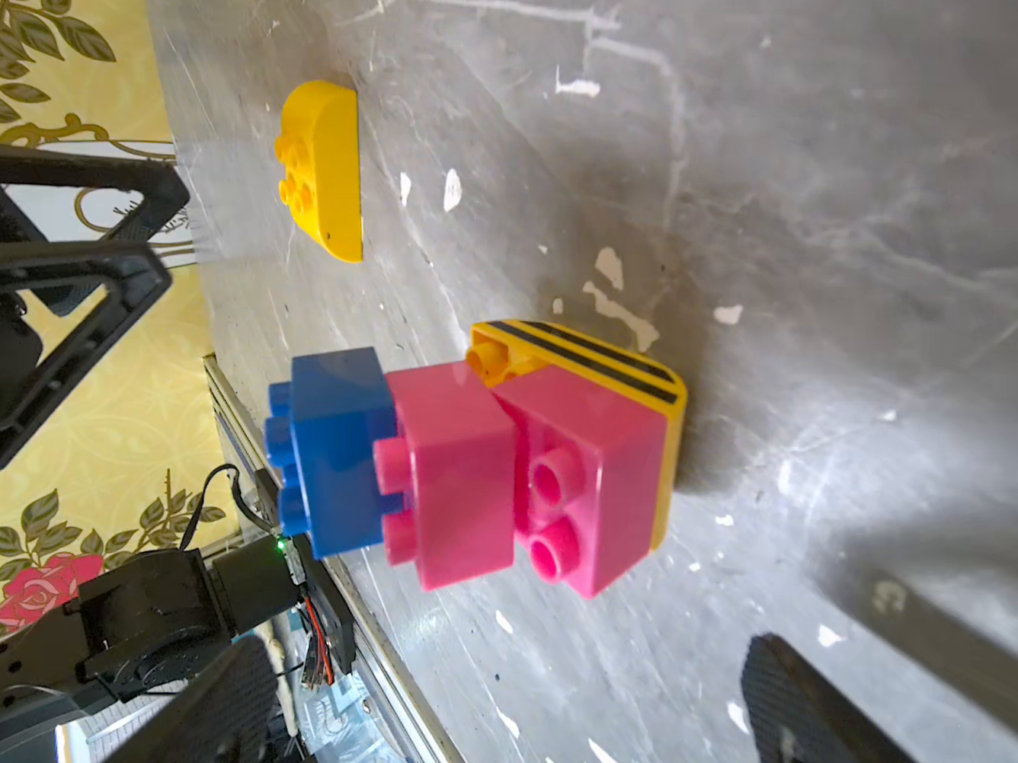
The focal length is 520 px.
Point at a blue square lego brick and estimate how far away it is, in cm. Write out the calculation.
Position in the image: (331, 408)
Edge pixels: (319, 354), (347, 550)
Apparent size = sqrt((347 - 319)^2 + (550 - 354)^2) = 198 px
Real size: about 4.1 cm
Distance from the camera = focal length * real size / apparent size = 520 * 4.1 / 198 = 10.8 cm
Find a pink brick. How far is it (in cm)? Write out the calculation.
Position in the image: (448, 461)
Edge pixels: (378, 484), (513, 467)
Apparent size = sqrt((513 - 378)^2 + (484 - 467)^2) = 136 px
Real size: about 2.5 cm
Distance from the camera = focal length * real size / apparent size = 520 * 2.5 / 136 = 9.6 cm
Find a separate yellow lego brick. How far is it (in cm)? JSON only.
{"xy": [316, 148], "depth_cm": 19.8}
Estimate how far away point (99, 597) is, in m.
0.35
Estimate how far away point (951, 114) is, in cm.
7.2
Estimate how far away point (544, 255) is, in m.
0.14
